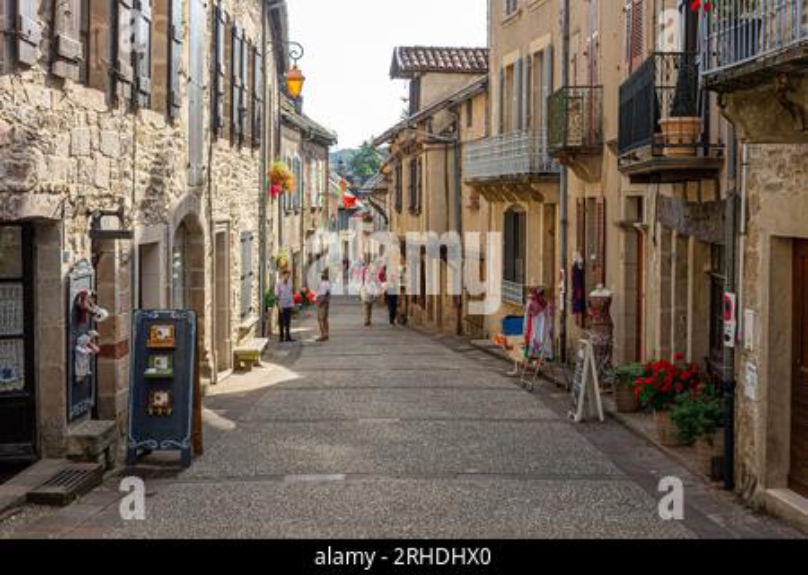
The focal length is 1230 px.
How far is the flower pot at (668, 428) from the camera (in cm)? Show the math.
Endpoints: (661, 411), (670, 446)
Actual size ≈ 34.3 cm
Size in the image = √((670 − 661)² + (446 − 411)²) = 36 px
Distance from the camera = focal length × actual size / size in the image = 1230 × 34.3 / 36 = 1171.9 cm
